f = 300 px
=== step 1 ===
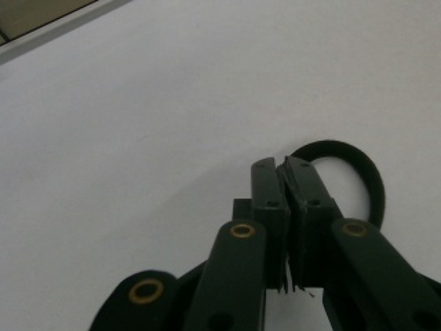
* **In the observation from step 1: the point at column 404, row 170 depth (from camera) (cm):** 12
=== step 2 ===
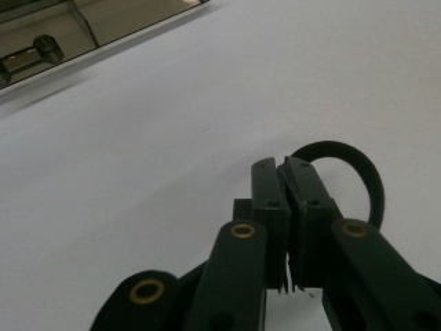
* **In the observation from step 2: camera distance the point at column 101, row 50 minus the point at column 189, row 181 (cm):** 3
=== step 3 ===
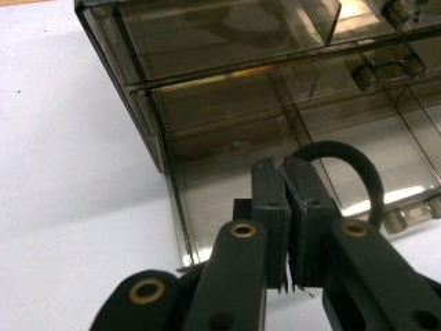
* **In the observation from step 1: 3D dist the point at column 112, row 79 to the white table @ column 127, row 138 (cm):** 3
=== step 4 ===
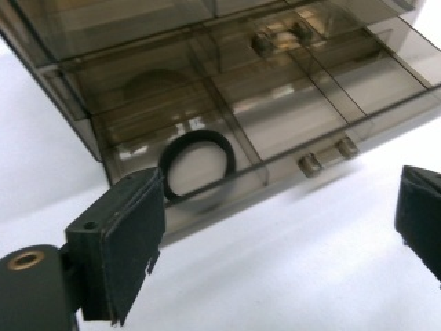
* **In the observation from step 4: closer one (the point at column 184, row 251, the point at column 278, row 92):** point at column 184, row 251
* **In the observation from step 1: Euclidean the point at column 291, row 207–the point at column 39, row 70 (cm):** 13
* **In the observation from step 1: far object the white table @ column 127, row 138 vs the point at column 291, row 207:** white table @ column 127, row 138
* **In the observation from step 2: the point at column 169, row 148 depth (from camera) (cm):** 15
